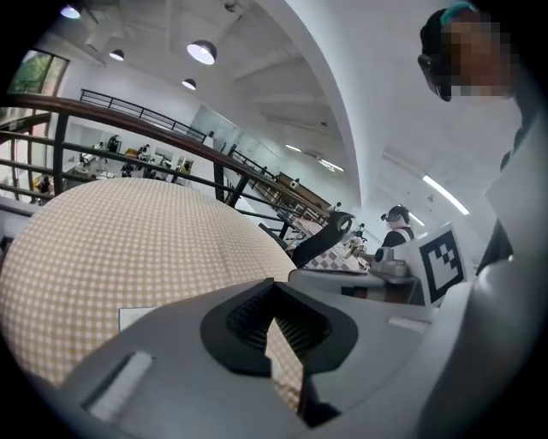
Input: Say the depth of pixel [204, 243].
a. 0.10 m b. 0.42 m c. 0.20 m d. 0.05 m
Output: b
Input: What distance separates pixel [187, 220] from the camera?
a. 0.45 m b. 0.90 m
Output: a
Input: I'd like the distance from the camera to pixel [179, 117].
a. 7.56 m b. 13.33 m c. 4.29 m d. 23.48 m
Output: c
